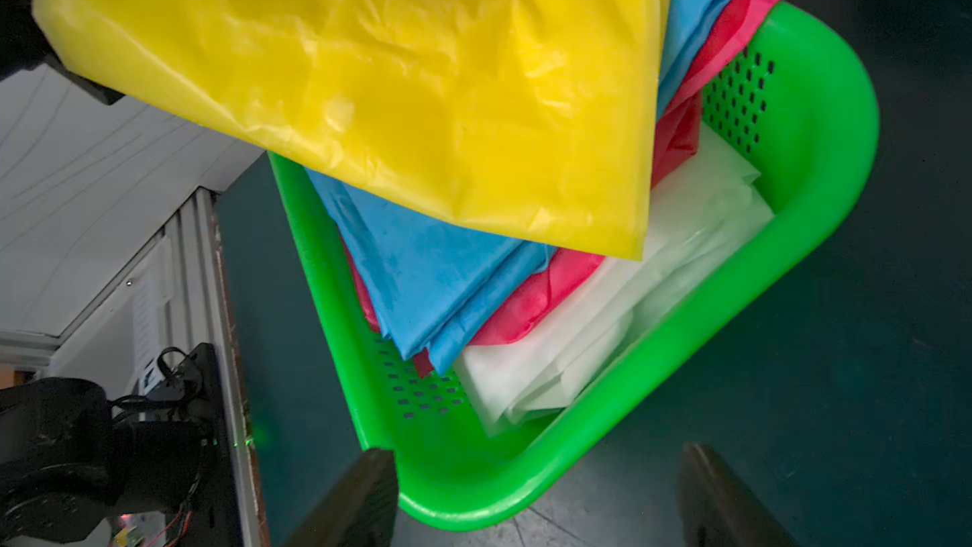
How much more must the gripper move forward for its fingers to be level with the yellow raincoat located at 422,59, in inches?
5.4 inches

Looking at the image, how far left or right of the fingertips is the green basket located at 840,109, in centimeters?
12.4 centimeters to the right

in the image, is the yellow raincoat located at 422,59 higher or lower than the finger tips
higher

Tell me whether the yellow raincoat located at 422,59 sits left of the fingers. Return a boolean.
true

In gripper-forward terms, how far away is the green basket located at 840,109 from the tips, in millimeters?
120 millimeters

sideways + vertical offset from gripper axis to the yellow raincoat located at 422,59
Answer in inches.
1.8 inches to the left, then 2.4 inches up

